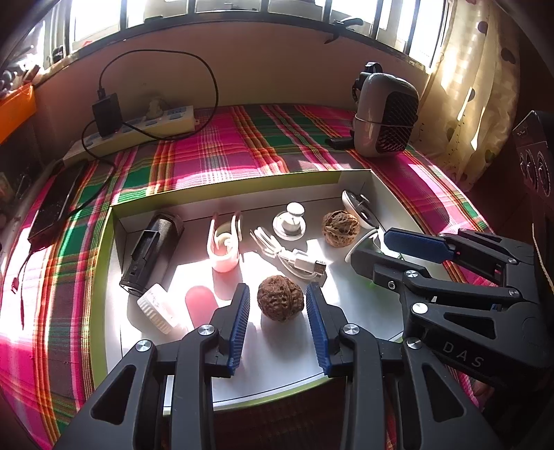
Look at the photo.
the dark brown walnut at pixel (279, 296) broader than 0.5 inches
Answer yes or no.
yes
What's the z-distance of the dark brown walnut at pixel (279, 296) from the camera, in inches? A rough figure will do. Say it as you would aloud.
five inches
